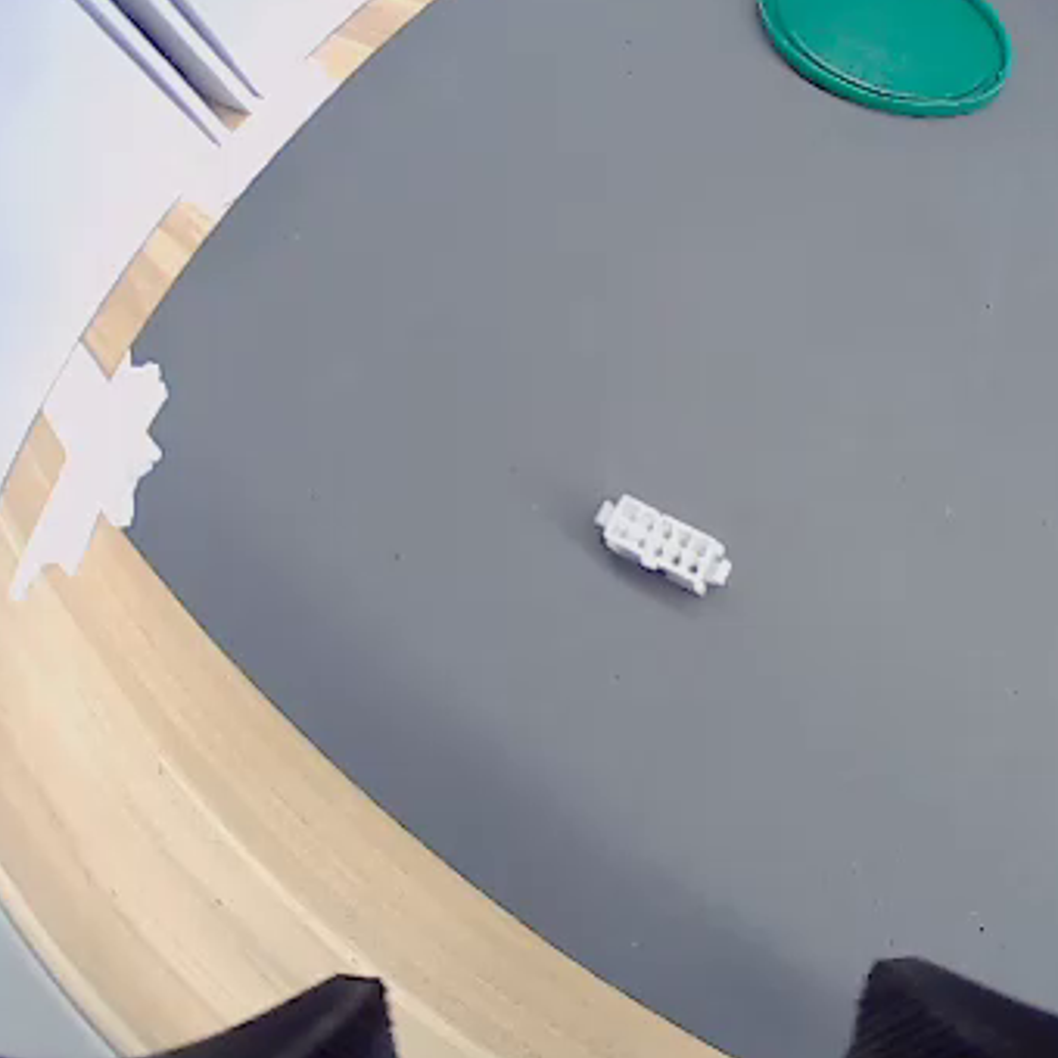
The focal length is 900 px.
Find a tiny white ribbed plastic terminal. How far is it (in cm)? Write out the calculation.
Location: (664, 543)
Edge pixels: (599, 513), (727, 577)
Apparent size = √((727 − 599)² + (577 − 513)²) = 143 px
Real size ≈ 3.1 cm
Distance from the camera = focal length × real size / apparent size = 900 × 3.1 / 143 = 19.5 cm
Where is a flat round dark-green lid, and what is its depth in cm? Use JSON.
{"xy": [882, 26], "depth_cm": 21.8}
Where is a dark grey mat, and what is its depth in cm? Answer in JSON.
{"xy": [919, 440], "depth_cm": 20.4}
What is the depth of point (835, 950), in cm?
18.8
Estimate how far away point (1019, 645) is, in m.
0.19
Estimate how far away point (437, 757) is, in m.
0.21
